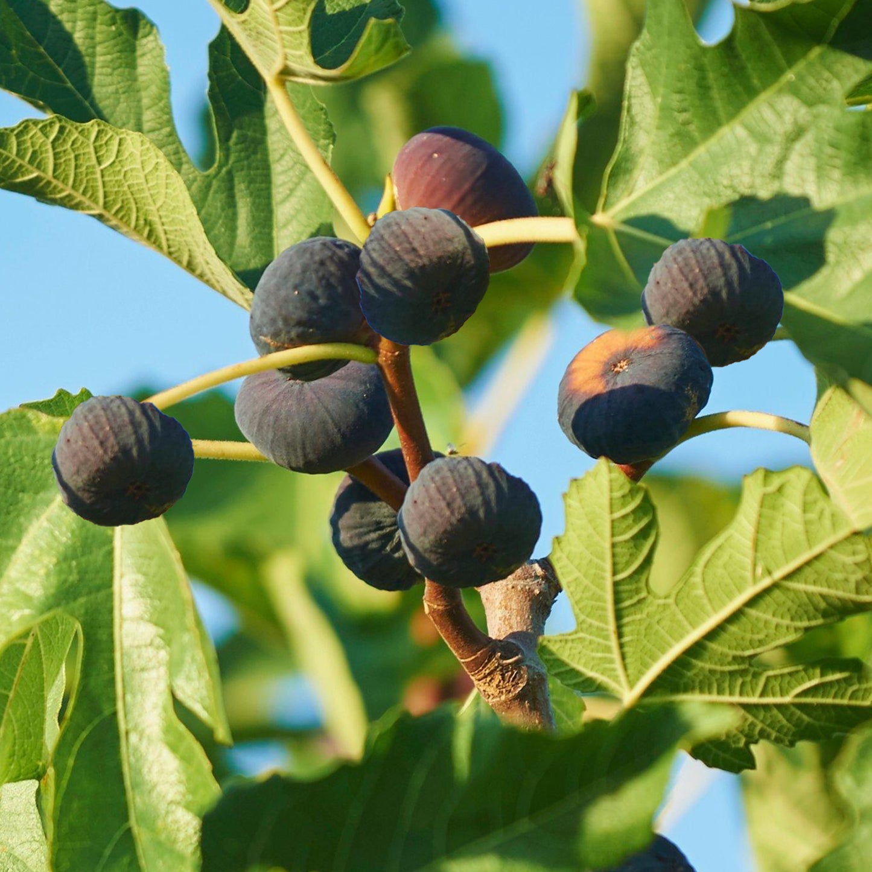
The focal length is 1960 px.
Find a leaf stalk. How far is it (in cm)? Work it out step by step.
Pixel: (260, 366)
Endpoints: (146, 401), (370, 349)
Apparent size = sqrt((370 - 146)^2 + (401 - 349)^2) = 230 px
Actual size ≈ 6.5 cm
Distance = focal length * actual size / apparent size = 1960 * 6.5 / 230 = 55.4 cm
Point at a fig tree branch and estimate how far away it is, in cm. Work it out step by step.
Pixel: (446, 603)
Endpoints: (381, 342), (527, 726)
Apparent size = sqrt((527 - 381)^2 + (726 - 342)^2) = 411 px
Actual size ≈ 11.8 cm
Distance = focal length * actual size / apparent size = 1960 * 11.8 / 411 = 56.3 cm
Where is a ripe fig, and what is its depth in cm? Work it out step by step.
Pixel: (315, 417)
Endpoints: (237, 419), (391, 417)
Apparent size = sqrt((391 - 237)^2 + (419 - 417)^2) = 154 px
Actual size ≈ 4.6 cm
Distance = focal length * actual size / apparent size = 1960 * 4.6 / 154 = 58.5 cm
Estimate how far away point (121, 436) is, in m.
0.55
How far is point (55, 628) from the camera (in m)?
0.64
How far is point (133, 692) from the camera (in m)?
0.63
